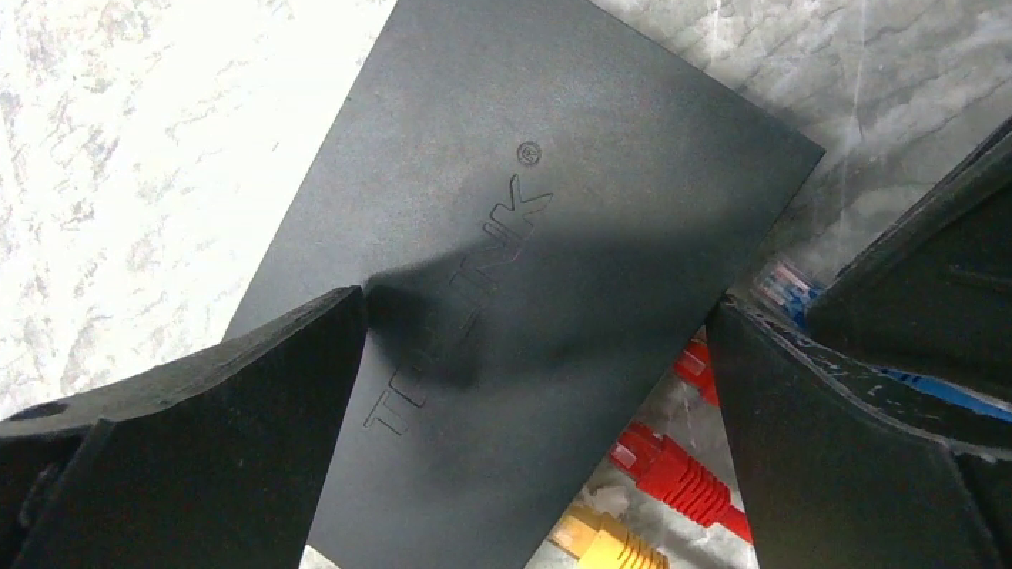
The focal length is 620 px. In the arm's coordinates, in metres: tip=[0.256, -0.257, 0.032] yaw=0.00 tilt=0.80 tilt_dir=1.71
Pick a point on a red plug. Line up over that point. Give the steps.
Red plug: at (674, 479)
Where the gripper would land: (533, 302)
Error right in the image ≈ 0.035 m
Error up in the image ≈ -0.045 m
Image right, in the arm's axes = (cos(yaw), sin(yaw)) = (cos(0.00), sin(0.00)) = (1.000, 0.000)
Image up, in the arm's axes = (-sin(yaw), cos(yaw)) = (0.000, 1.000)
Move = error right · image right + error up · image up = 0.035 · (1.000, 0.000) + (-0.045) · (0.000, 1.000) = (0.035, -0.045) m
New position = tip + move = (0.256, -0.257) + (0.035, -0.045) = (0.291, -0.302) m
Length of the move = √(0.035² + (-0.045)²) = 0.057 m
Lined up before moving (within 0.02 m)? 0.057 ≥ 0.02, so no
